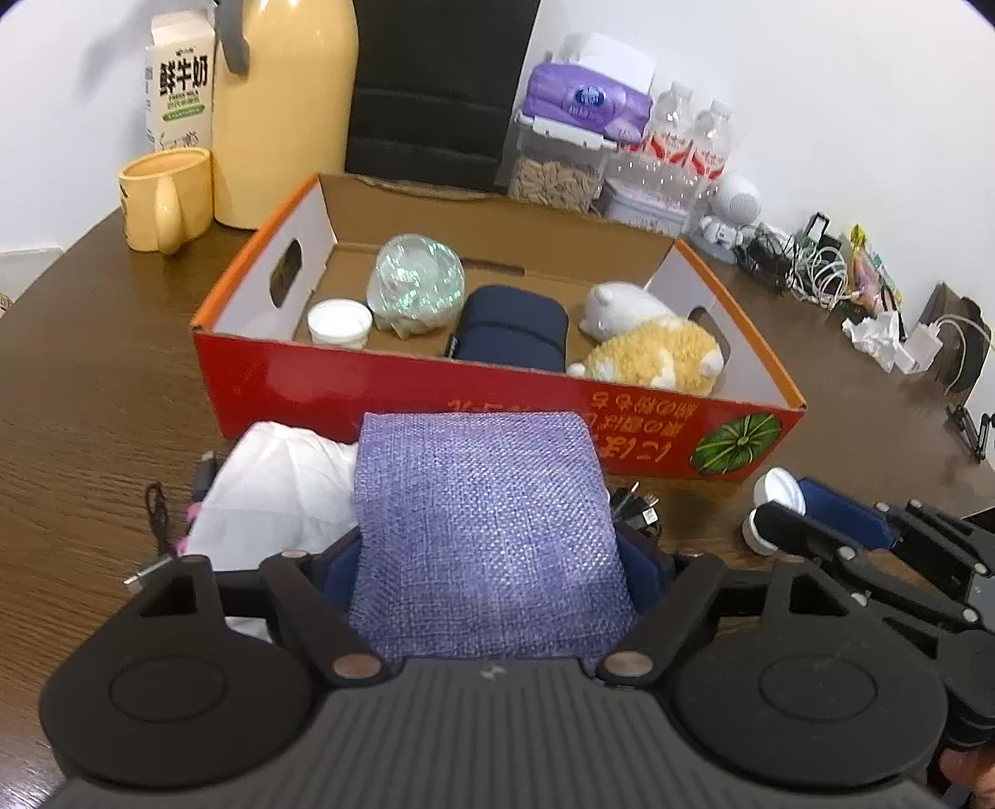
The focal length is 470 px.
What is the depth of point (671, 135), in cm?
51.0
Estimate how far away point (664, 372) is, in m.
0.257
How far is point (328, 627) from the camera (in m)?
0.069
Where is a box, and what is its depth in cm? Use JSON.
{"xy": [316, 248], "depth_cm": 32.0}
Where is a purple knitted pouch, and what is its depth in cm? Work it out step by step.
Pixel: (489, 551)
Opposite edges: (361, 533), (614, 540)
Size in pixels = √((614 − 361)² + (540 − 533)²) = 253 px
Physical size ≈ 8.2 cm
Depth = focal length × physical size ÷ size in pixels = 470 × 8.2 ÷ 253 = 15.2 cm
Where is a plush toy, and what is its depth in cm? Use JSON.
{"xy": [668, 352], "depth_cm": 26.7}
